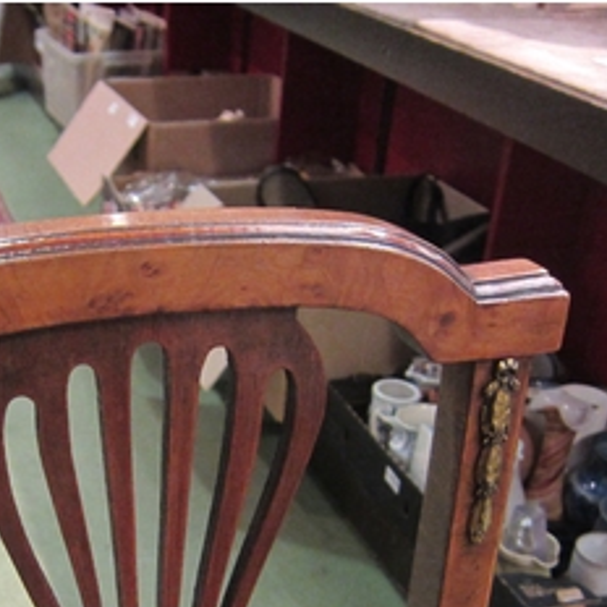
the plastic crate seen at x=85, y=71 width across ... 1.1 feet
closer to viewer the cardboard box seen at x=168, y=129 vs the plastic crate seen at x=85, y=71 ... the cardboard box
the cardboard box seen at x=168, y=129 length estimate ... 1.6 feet
